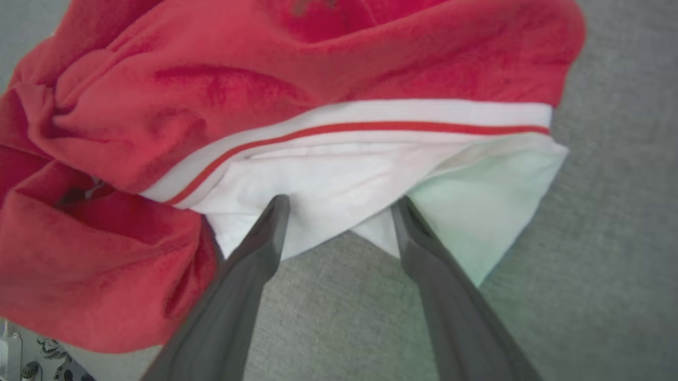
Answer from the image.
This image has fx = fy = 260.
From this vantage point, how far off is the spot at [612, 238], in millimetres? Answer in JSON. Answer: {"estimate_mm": 92}
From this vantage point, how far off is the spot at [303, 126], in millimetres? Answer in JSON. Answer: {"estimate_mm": 113}
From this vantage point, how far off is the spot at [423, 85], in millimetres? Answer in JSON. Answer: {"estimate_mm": 100}
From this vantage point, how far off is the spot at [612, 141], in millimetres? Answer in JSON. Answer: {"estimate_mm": 94}
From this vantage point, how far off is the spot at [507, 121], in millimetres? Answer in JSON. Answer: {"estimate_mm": 95}
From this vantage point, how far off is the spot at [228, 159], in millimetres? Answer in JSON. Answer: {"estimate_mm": 118}
